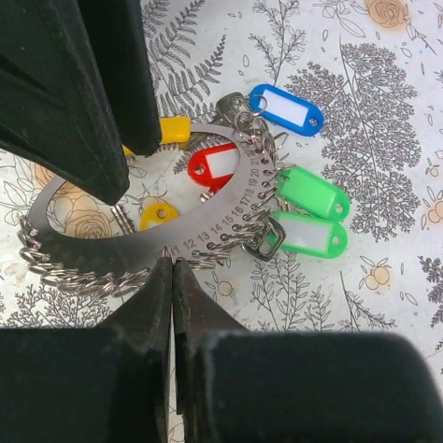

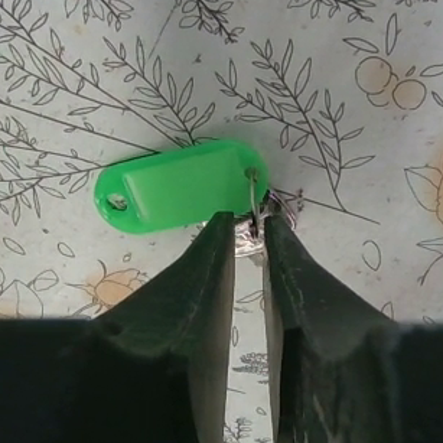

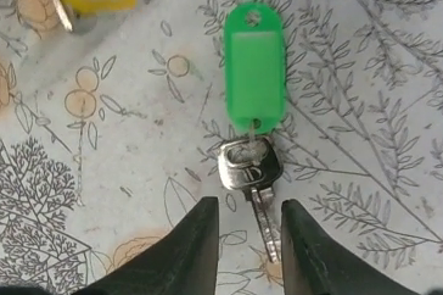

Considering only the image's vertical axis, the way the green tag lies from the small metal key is up.
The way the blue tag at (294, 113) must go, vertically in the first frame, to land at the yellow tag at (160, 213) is down.
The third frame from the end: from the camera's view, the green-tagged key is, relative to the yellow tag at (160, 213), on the right.
